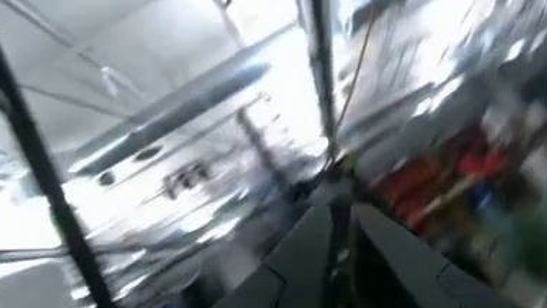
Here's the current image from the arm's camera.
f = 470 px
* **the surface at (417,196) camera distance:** 155.1 inches.
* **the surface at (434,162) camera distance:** 157.2 inches.
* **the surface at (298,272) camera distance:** 2.8 inches.
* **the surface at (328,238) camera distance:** 3.3 inches.
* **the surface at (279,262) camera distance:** 3.0 inches.
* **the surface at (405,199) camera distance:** 156.3 inches.
